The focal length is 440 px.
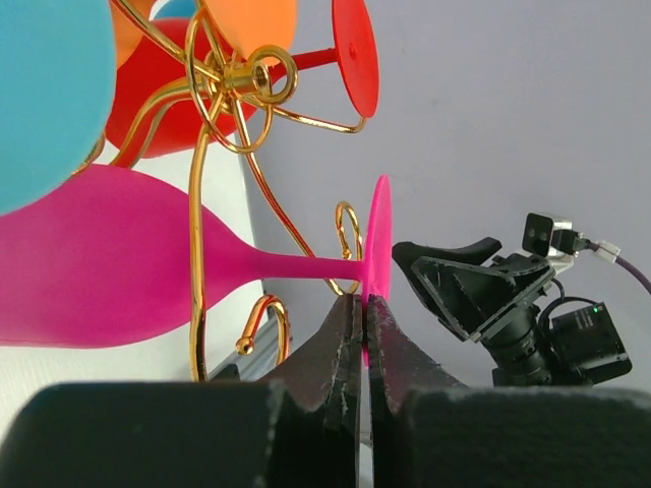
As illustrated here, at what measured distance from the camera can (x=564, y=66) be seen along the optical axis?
611 millimetres

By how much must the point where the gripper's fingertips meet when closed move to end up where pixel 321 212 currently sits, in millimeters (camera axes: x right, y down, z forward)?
(-18, -77, 675)

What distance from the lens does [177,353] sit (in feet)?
2.019

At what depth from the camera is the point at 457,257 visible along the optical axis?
395mm

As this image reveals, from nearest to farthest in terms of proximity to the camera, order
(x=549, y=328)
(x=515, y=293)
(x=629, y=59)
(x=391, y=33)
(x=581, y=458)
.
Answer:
(x=581, y=458)
(x=515, y=293)
(x=549, y=328)
(x=629, y=59)
(x=391, y=33)

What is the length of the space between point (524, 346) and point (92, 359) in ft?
1.453

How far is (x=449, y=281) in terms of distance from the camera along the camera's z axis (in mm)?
367

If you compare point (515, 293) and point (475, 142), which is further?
point (475, 142)

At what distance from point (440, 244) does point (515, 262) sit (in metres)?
0.383

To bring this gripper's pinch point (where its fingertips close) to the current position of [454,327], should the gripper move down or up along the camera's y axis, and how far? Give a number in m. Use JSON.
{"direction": "down", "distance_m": 0.053}

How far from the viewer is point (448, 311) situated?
0.369 m

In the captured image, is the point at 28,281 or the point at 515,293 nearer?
the point at 28,281

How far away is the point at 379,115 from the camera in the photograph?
28.92 inches

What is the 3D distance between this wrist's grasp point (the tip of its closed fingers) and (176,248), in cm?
7.8

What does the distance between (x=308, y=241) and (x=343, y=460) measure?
0.796m

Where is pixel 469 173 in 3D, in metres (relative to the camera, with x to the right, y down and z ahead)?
(0.237, -0.116, 0.705)

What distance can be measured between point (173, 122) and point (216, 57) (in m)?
0.133

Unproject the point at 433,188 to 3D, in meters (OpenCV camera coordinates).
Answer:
(0.185, -0.094, 0.735)

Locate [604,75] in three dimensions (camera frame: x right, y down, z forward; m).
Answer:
(0.402, -0.243, 0.594)

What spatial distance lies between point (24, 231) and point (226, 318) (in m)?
0.570

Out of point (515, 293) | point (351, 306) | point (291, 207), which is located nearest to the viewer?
point (351, 306)

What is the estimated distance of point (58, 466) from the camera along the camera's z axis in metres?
0.031

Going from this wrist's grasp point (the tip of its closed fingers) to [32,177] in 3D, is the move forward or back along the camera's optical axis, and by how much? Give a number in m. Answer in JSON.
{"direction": "back", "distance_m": 0.062}

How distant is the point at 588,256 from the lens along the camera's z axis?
25.85 inches

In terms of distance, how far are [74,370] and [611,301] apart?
73.7 cm

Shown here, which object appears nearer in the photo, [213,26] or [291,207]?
[213,26]

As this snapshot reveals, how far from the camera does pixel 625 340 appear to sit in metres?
0.663
